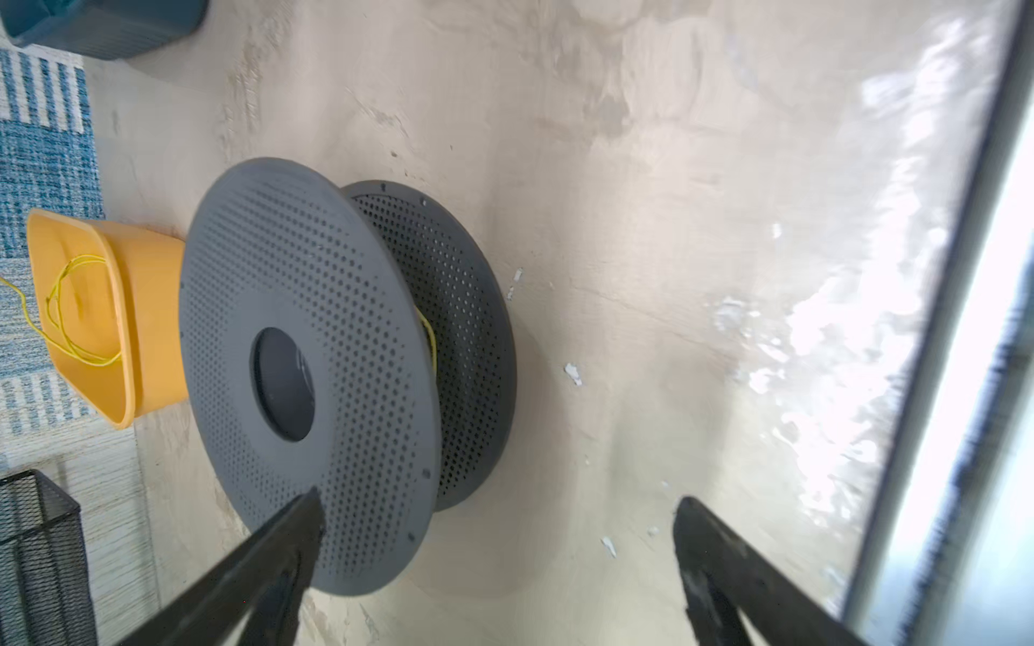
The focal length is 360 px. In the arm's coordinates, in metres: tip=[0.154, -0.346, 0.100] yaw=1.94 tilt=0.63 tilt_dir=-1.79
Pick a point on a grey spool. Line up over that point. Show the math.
Grey spool: at (454, 288)
Going straight down, the gripper lands at: (590, 405)
Error right in the image ≈ -0.075 m
Error up in the image ≈ 0.049 m
Image right, in the arm's axes = (cos(yaw), sin(yaw)) = (cos(1.94), sin(1.94)) = (-0.361, 0.933)
Image up, in the arm's axes = (-sin(yaw), cos(yaw)) = (-0.933, -0.361)
Move = error right × image right + error up × image up = -0.075 × (-0.361, 0.933) + 0.049 × (-0.933, -0.361) = (-0.019, -0.088) m
Target = tip + move = (0.154, -0.346) + (-0.019, -0.088) = (0.135, -0.434) m
Length of the move = √((-0.019)² + (-0.088)²) = 0.090 m
Lined up already (within 0.02 m)? 0.090 ≥ 0.02, so no
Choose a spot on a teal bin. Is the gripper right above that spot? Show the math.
Teal bin: at (109, 30)
Going straight down, the gripper lands at: (590, 405)
Error right in the image ≈ -0.356 m
Error up in the image ≈ 0.227 m
Image right, in the arm's axes = (cos(yaw), sin(yaw)) = (cos(1.94), sin(1.94)) = (-0.361, 0.933)
Image up, in the arm's axes = (-sin(yaw), cos(yaw)) = (-0.933, -0.361)
Move = error right × image right + error up × image up = -0.356 × (-0.361, 0.933) + 0.227 × (-0.933, -0.361) = (-0.083, -0.414) m
Target = tip + move = (0.154, -0.346) + (-0.083, -0.414) = (0.071, -0.760) m
Length of the move = √((-0.083)² + (-0.414)²) = 0.422 m
Lined up (within 0.02 m)? 0.422 ≥ 0.02, so no
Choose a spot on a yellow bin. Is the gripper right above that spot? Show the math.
Yellow bin: at (120, 299)
Going straight down, the gripper lands at: (590, 405)
Error right in the image ≈ -0.337 m
Error up in the image ≈ 0.037 m
Image right, in the arm's axes = (cos(yaw), sin(yaw)) = (cos(1.94), sin(1.94)) = (-0.361, 0.933)
Image up, in the arm's axes = (-sin(yaw), cos(yaw)) = (-0.933, -0.361)
Move = error right × image right + error up × image up = -0.337 × (-0.361, 0.933) + 0.037 × (-0.933, -0.361) = (0.087, -0.328) m
Target = tip + move = (0.154, -0.346) + (0.087, -0.328) = (0.241, -0.674) m
Length of the move = √(0.087² + (-0.328)²) = 0.339 m
Lined up (within 0.02 m)? 0.339 ≥ 0.02, so no
